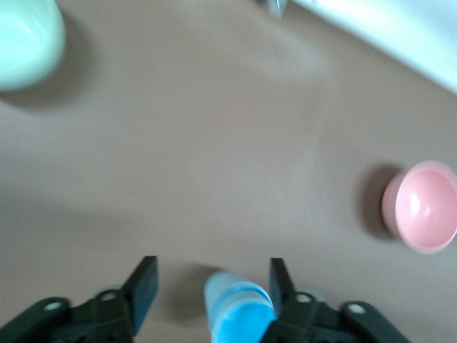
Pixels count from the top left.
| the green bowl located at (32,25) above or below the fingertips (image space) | above |
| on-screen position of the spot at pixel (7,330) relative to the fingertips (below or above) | below |
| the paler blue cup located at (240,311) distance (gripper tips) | 14.0 cm |
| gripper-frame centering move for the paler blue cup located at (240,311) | 2.0 cm right, 8.6 cm down |
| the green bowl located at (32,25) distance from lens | 30.7 cm |
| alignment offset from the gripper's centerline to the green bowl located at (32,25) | 21.2 cm left, 21.6 cm up |
